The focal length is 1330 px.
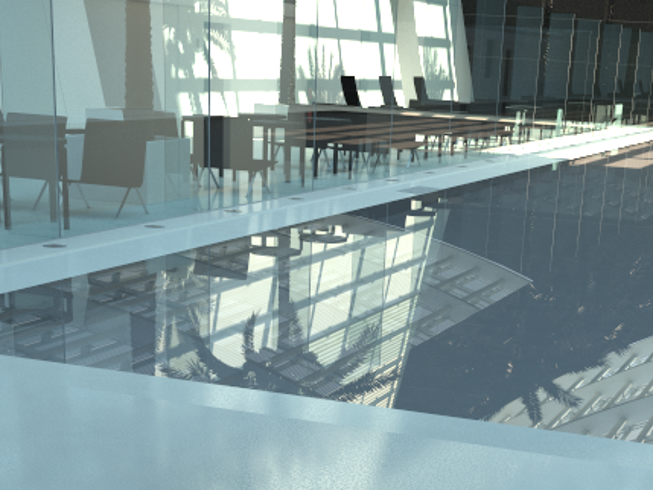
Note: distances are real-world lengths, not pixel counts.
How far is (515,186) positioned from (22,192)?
997 cm

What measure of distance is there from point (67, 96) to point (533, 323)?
191 inches

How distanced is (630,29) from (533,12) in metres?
10.6

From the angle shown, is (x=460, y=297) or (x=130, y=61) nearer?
(x=460, y=297)

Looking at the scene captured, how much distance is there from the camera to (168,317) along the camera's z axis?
8.87m

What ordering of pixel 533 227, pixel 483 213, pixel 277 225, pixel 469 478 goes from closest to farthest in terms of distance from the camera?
pixel 469 478 < pixel 277 225 < pixel 533 227 < pixel 483 213

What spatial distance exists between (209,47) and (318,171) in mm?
3308

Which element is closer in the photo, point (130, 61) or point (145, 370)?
point (145, 370)

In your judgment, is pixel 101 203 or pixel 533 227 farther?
pixel 533 227

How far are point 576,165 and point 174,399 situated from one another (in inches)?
753

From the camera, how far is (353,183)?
18480 mm

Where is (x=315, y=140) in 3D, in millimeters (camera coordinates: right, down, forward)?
(-121, -1227, 17128)

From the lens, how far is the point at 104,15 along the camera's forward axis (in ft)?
40.9

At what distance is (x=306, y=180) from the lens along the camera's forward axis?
667 inches

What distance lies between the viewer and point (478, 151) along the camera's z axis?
78.9ft

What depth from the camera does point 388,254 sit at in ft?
40.1

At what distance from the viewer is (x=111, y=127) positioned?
41.5 ft

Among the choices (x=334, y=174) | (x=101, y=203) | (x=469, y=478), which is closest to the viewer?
(x=469, y=478)

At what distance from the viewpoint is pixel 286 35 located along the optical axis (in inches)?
634

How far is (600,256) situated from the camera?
42.0 ft

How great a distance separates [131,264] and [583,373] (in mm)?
4548

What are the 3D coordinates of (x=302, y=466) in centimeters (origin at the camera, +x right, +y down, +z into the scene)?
(-11, 91, 550)

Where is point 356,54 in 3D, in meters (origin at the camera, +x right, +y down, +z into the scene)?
(0.41, -2.37, 18.20)
